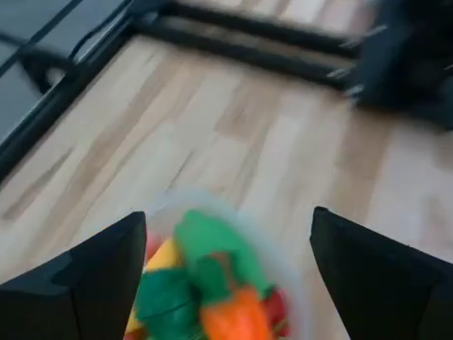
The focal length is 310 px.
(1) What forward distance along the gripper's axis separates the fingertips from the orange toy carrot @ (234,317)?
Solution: 46 mm
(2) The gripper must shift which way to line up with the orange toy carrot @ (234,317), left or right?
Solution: right
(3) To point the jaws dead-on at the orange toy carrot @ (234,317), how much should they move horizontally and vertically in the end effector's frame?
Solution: right: 11 mm, down: 88 mm
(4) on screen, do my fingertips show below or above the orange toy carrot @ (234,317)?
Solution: above
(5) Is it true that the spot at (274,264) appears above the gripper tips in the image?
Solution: no
